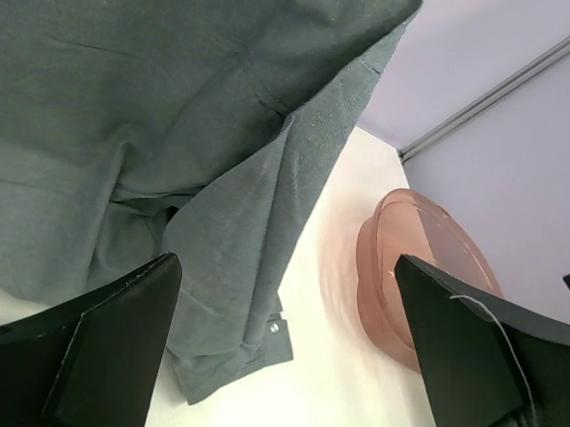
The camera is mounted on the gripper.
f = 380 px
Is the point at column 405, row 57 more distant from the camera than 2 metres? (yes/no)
No.
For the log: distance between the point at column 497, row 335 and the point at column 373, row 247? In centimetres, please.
Estimated: 51.2 centimetres.
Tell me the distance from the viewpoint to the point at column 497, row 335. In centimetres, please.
Its depth is about 7.6 centimetres.
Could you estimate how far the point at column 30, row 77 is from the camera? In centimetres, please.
Somewhere near 22.4 centimetres.
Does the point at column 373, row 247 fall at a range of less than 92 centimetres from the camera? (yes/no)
Yes.
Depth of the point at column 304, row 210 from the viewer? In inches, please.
I'd say 8.7 inches.
